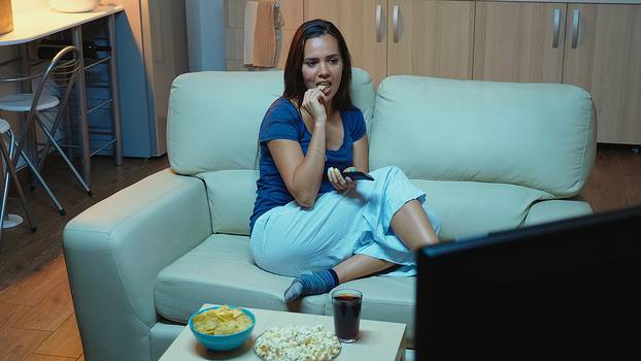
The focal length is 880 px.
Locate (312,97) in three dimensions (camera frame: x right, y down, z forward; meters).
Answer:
(-0.02, -0.25, 2.67)

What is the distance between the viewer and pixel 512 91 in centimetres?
279

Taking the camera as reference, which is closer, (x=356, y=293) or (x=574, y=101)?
(x=356, y=293)

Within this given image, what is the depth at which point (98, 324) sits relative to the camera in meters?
2.53

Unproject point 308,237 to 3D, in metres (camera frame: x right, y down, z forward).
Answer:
(-0.03, 0.17, 2.55)

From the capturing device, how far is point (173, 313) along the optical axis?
253cm

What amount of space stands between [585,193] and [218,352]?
2.95 m

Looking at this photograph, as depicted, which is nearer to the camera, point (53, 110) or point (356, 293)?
point (356, 293)

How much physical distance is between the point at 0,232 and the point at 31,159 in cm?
114

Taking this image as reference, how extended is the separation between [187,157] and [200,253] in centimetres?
36

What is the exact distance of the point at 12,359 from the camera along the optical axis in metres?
2.86

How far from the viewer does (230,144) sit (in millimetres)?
2877

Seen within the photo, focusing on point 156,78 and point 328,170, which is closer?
point 328,170

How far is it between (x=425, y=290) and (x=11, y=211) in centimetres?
388

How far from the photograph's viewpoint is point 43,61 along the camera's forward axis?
15.2 ft

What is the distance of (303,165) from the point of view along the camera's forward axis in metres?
2.56

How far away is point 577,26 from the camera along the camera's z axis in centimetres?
487

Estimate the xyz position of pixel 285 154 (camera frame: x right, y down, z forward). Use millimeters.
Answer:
(-102, -78, 2613)

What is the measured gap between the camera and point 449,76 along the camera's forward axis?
5129mm

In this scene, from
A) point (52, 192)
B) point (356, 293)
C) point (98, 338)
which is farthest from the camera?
point (52, 192)

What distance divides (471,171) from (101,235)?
1135 millimetres

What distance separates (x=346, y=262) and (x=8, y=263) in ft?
5.73

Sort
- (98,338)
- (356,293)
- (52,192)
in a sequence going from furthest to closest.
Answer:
1. (52,192)
2. (98,338)
3. (356,293)
